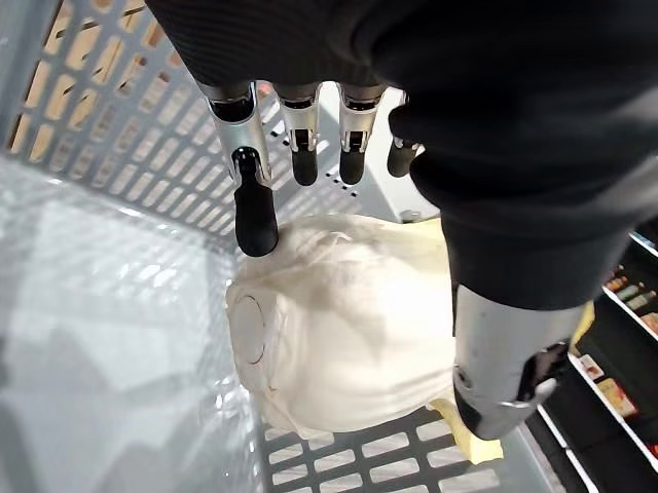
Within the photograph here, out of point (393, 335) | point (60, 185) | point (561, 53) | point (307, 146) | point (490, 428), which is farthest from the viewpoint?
point (60, 185)

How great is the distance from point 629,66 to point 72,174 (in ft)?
1.086

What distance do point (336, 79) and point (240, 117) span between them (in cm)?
5.6

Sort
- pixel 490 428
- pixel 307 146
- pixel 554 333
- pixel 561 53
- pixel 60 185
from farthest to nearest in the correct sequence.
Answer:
pixel 60 185 → pixel 307 146 → pixel 490 428 → pixel 554 333 → pixel 561 53

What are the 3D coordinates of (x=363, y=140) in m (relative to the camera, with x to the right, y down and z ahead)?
(0.013, -0.059, 0.158)

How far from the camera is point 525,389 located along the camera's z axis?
0.076m

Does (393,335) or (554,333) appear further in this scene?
(393,335)

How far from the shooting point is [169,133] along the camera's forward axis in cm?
24.3

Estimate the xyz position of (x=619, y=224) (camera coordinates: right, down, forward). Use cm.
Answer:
(4.5, -0.5, 4.9)

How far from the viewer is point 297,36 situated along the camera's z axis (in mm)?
60

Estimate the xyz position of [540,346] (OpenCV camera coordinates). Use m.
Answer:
(0.044, 0.020, 0.068)

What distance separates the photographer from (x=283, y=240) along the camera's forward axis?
144mm

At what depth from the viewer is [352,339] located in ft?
0.399

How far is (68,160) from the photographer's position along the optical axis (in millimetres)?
241

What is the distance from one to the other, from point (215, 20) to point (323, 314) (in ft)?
0.313

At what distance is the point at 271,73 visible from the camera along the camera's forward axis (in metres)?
0.073

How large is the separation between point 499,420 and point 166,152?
28.3 cm

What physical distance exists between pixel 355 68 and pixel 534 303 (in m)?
0.062

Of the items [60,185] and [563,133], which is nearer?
[563,133]

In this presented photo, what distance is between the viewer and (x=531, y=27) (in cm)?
3.9

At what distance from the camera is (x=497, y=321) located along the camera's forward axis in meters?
0.068

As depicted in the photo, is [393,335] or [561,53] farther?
[393,335]
